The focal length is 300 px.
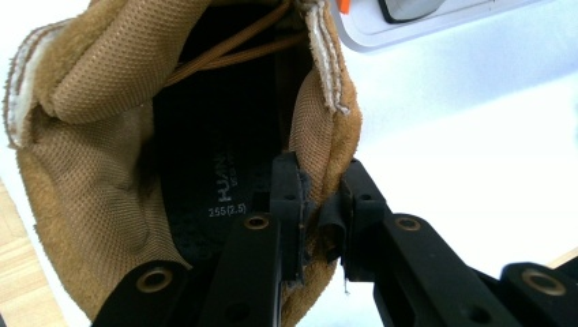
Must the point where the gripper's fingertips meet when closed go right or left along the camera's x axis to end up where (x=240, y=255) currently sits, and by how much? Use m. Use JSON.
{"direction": "left", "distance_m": 0.020}

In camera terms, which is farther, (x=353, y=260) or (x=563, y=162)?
(x=563, y=162)

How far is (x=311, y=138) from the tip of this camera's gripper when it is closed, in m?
0.024

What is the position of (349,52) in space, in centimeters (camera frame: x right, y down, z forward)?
(4.9, -9.0, 23.8)

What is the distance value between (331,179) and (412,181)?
0.601 feet

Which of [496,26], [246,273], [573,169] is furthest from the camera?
[573,169]

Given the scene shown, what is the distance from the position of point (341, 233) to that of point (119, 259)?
0.233 feet

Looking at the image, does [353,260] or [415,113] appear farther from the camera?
[415,113]

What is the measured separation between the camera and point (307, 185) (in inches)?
3.65

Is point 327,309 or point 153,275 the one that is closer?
point 153,275

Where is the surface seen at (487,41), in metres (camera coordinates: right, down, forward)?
(0.178, -0.110, 0.264)

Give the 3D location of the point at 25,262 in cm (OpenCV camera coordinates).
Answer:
(-19.0, 7.1, 21.2)

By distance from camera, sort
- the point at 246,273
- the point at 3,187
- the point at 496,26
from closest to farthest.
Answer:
1. the point at 246,273
2. the point at 3,187
3. the point at 496,26

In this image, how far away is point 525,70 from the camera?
0.898ft

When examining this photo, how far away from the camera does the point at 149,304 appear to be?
0.174ft

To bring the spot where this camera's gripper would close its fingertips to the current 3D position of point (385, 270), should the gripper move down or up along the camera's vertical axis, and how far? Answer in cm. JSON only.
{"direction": "down", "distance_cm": 1.9}

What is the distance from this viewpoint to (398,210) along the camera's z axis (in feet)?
0.821

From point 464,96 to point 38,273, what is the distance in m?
0.368

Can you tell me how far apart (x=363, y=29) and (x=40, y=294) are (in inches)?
12.33

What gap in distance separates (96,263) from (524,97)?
0.347 m

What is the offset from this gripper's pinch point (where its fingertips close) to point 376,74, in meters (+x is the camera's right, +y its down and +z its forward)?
(0.063, -0.081, 0.130)

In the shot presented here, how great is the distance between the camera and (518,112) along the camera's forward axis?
274 mm

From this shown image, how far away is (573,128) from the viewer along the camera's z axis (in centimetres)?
28.7

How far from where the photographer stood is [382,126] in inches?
9.68

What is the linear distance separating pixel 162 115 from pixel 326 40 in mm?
120

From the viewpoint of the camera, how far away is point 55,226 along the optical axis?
3.46 inches

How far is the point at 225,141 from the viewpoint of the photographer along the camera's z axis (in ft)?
0.583
